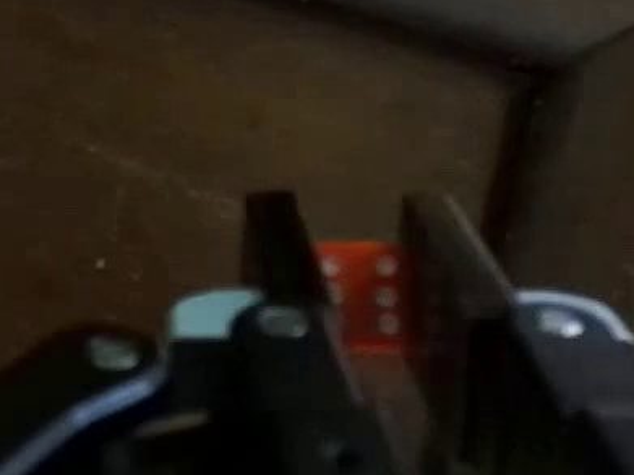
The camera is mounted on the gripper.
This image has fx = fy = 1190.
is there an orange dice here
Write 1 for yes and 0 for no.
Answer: 1
